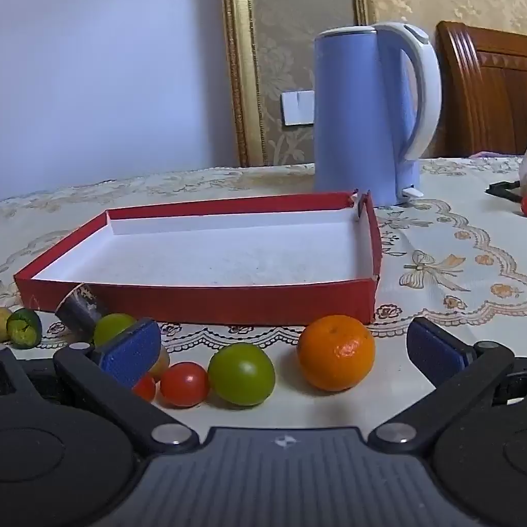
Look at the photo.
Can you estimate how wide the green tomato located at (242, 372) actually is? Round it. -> 3 cm.
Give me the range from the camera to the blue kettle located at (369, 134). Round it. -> 45 cm.
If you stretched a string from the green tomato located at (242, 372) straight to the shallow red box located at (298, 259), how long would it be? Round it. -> 18 cm.
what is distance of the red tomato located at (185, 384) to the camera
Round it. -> 19 cm.
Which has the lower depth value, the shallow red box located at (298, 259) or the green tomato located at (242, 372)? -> The green tomato.
